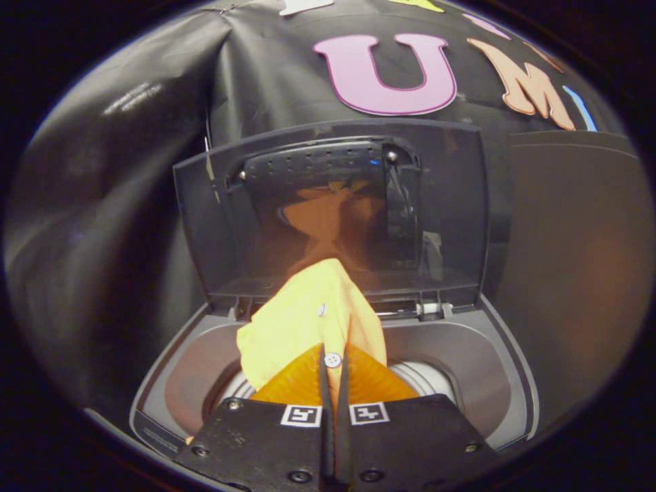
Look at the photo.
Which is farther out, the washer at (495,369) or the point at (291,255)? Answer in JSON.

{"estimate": "point at (291,255)"}

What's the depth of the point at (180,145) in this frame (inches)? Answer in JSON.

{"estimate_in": 13.2}

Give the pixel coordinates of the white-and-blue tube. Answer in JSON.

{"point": null}

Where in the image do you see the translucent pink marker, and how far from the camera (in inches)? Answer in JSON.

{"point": null, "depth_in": null}

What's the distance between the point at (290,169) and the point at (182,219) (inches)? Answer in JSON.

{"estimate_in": 6.4}

